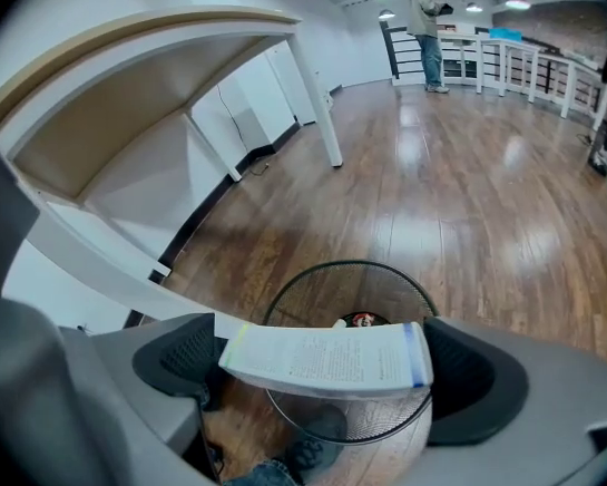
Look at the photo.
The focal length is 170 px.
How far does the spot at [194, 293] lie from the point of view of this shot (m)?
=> 0.754 metres
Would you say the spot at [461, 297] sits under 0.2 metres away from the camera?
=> Nope
